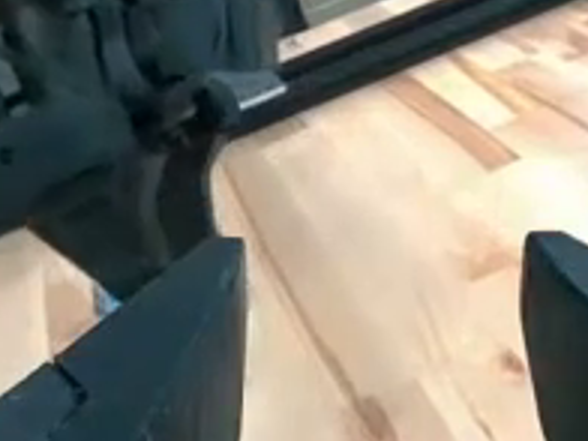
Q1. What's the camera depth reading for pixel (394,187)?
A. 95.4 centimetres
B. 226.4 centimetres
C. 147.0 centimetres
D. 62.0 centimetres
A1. D

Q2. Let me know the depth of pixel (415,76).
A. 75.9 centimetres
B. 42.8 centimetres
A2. A

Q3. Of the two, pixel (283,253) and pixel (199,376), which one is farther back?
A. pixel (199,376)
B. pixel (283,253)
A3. B

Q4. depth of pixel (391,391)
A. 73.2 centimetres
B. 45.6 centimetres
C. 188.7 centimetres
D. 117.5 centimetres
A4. B

